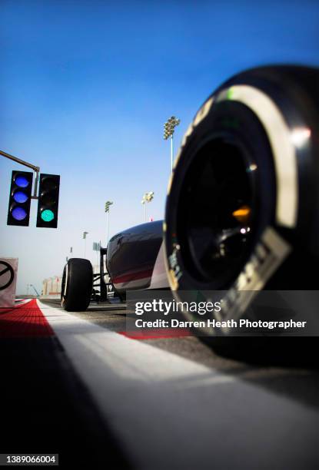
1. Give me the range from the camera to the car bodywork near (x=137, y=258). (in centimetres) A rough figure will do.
428
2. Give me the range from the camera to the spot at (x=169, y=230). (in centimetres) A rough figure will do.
278
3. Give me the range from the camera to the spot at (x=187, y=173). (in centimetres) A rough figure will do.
275
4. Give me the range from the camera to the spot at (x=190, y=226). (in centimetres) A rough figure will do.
274
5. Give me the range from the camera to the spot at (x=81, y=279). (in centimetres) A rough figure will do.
516
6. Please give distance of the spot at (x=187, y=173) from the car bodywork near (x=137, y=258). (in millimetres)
1729
